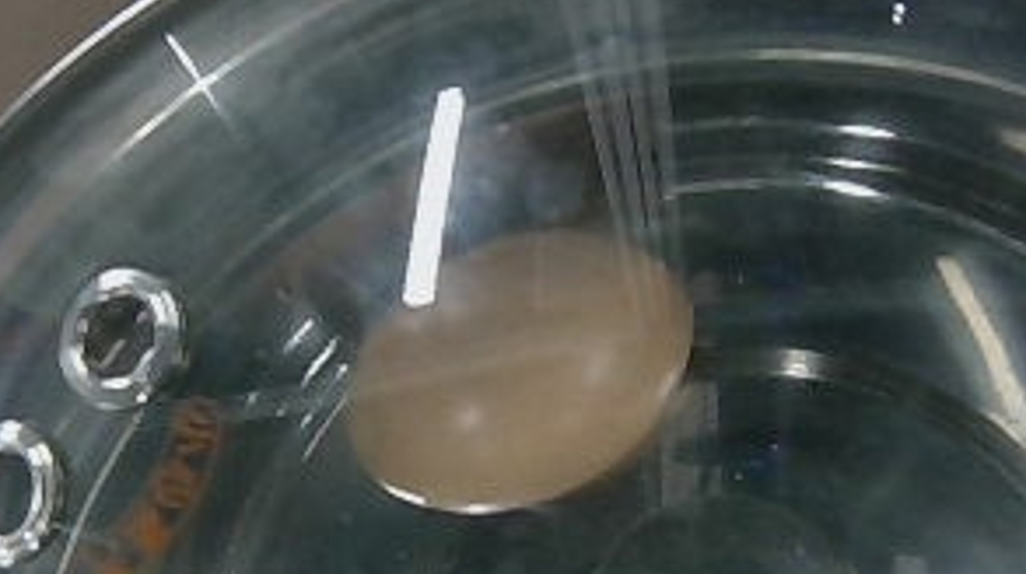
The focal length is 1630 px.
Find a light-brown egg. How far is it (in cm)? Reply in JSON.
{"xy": [523, 365], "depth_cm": 26.8}
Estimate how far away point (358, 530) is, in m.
0.28
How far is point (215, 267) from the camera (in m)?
0.23
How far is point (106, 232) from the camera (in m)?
0.21
